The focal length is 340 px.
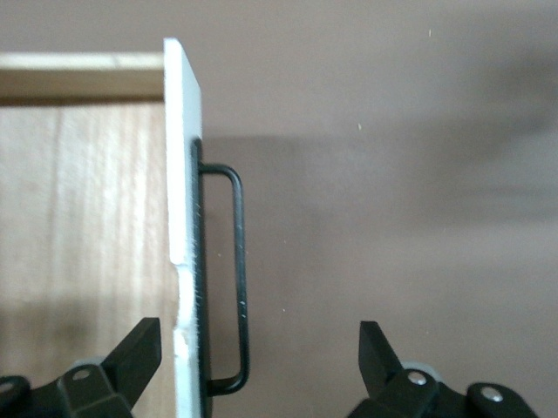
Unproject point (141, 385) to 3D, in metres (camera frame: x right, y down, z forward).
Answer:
(-0.054, 0.067, 0.130)

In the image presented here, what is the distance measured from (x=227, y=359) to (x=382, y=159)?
0.977 feet

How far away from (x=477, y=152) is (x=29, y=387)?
0.460 m

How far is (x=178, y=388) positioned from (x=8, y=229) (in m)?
0.199

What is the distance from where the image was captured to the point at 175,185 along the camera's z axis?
0.172m

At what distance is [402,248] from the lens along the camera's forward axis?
15.89 inches

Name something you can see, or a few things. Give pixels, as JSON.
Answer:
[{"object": "thin black wire handle", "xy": [237, 279]}]

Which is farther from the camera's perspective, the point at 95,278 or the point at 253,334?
the point at 253,334

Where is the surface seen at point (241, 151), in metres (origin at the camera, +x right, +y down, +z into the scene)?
(-0.047, -0.072, 0.399)

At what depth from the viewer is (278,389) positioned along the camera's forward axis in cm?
39.2

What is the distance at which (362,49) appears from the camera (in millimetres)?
409

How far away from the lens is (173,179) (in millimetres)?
172

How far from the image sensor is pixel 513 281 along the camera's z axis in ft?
1.341

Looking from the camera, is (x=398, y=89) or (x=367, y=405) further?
(x=398, y=89)

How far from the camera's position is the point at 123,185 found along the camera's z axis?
0.870ft

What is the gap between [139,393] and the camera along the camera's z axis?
0.417 ft

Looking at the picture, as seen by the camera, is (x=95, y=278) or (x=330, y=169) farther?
(x=330, y=169)

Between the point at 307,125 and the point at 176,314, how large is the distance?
25.7 centimetres
